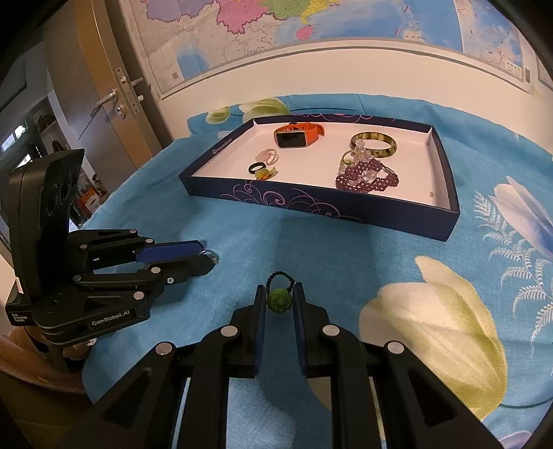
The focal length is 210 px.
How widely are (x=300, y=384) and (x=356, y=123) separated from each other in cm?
31.5

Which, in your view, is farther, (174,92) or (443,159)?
(174,92)

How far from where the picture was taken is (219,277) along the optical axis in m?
0.164

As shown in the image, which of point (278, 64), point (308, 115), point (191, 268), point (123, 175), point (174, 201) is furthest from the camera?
point (123, 175)

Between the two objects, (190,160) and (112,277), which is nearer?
(112,277)

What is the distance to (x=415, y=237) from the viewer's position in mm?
141

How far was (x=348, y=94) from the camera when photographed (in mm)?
301

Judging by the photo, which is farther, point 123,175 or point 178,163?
point 123,175

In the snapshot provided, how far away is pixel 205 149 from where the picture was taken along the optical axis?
36.3 centimetres

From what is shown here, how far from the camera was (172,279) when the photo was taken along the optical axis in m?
0.137

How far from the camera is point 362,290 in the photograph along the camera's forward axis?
12.8 cm

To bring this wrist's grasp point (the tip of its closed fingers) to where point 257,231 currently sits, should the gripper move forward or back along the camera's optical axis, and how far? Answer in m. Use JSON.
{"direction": "forward", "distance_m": 0.057}

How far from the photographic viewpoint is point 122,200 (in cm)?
32.9

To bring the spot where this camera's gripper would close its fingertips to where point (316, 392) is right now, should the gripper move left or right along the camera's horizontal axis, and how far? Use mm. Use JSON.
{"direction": "right", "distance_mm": 21}

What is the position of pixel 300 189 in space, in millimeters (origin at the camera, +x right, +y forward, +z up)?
(18, 168, 40)

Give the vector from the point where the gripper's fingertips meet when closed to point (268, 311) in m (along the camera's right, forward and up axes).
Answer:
(-0.007, 0.006, -0.012)

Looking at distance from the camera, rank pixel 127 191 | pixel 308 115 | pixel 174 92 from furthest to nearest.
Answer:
pixel 174 92 → pixel 127 191 → pixel 308 115

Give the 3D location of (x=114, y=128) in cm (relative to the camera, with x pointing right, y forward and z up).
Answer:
(-55.7, 48.6, 37.6)

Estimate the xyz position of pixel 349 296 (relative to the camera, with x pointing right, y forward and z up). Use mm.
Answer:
(46, 128, -37)

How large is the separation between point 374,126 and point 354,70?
0.135m

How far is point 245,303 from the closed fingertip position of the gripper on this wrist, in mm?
29

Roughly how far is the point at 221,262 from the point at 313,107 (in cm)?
33.3

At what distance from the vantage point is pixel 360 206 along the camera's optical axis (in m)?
0.151

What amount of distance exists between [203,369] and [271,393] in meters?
0.065

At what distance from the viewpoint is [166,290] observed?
166mm

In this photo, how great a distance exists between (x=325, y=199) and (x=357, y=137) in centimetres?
15.4

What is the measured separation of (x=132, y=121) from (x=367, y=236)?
2.163ft
